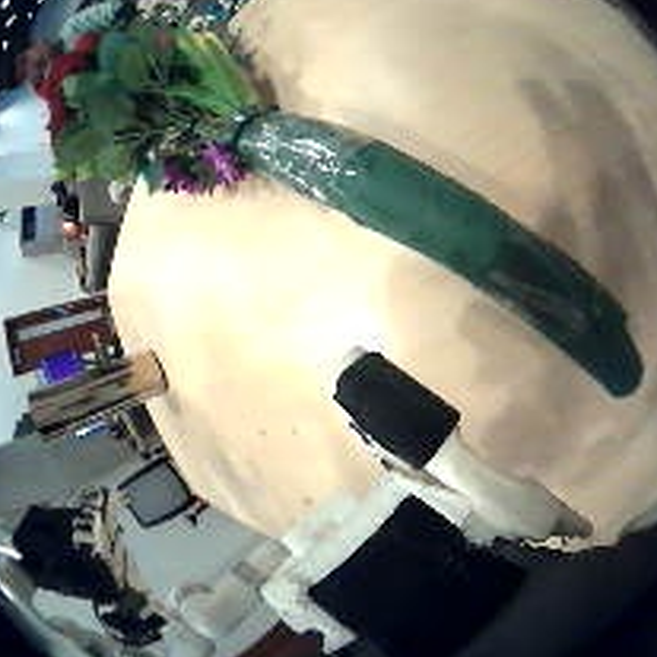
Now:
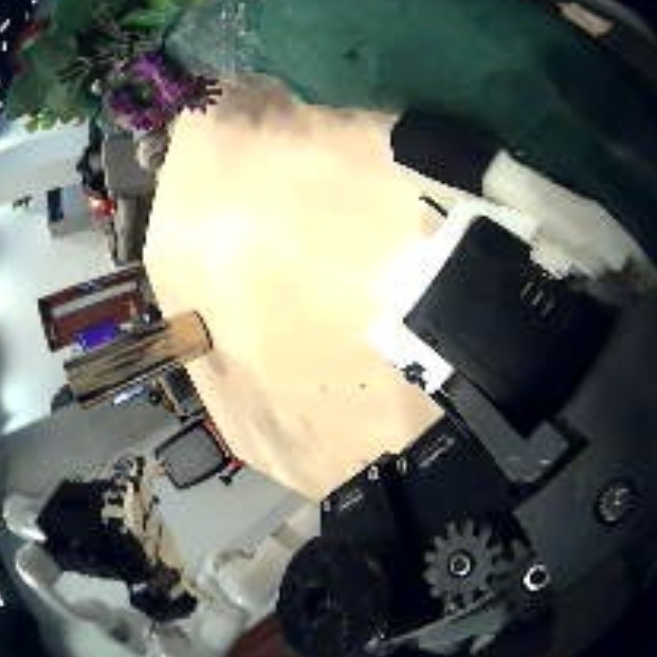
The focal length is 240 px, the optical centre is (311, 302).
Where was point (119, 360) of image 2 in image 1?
[85, 393]
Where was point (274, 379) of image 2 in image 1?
[224, 422]
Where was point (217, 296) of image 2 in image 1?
[173, 341]
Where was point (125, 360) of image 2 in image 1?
[90, 394]
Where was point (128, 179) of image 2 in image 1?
[99, 208]
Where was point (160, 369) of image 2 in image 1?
[122, 405]
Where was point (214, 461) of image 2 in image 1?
[179, 500]
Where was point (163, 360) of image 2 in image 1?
[125, 396]
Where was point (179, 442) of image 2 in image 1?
[143, 478]
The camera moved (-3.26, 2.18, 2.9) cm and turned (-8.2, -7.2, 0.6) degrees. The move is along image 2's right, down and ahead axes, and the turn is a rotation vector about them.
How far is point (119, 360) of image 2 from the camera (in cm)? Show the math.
In image 1: (85, 393)
Lens distortion: too large to triangulate
Depth ≈ 34.2 cm
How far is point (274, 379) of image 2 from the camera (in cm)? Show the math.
In image 1: (224, 422)
Lens distortion: too large to triangulate
Depth ≈ 33.4 cm
